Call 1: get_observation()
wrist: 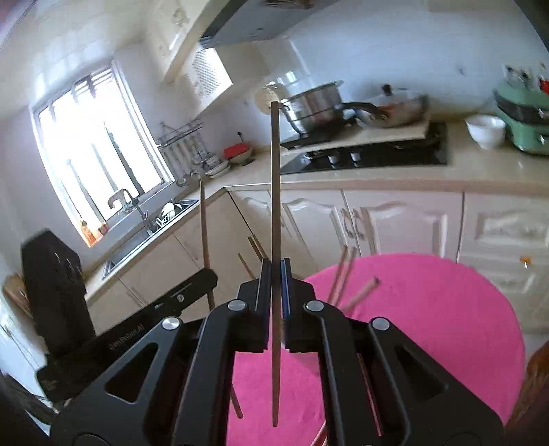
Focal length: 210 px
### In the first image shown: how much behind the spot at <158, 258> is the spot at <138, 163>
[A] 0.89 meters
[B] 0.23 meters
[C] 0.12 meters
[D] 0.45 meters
D

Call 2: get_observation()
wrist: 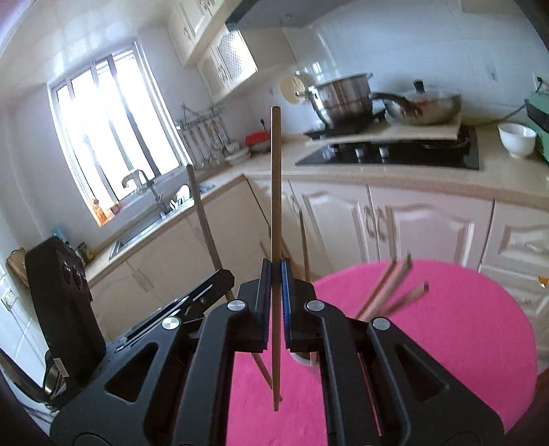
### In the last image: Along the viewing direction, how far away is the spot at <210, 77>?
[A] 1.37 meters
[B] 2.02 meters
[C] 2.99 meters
A

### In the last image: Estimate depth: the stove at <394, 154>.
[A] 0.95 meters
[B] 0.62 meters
B

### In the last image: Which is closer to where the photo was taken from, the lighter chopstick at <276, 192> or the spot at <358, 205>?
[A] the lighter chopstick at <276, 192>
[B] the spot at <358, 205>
A

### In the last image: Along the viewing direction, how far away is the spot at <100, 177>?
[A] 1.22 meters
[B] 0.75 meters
A

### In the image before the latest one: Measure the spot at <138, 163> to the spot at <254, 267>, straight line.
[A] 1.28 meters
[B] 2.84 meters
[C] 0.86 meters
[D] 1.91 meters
A

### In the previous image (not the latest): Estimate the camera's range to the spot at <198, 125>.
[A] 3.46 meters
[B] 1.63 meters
B

